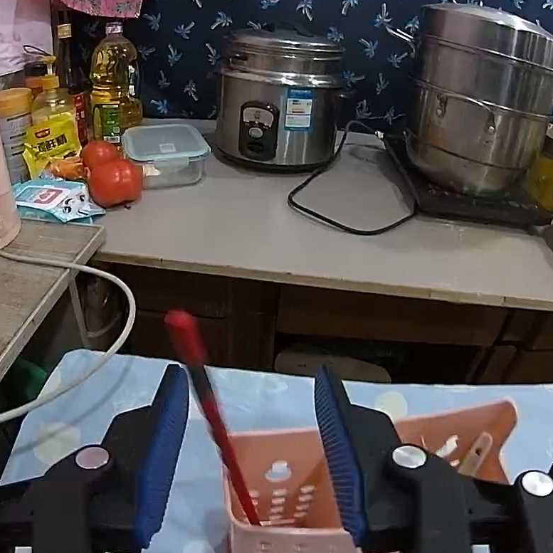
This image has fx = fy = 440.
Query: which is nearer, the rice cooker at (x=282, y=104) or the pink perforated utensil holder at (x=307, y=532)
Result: the pink perforated utensil holder
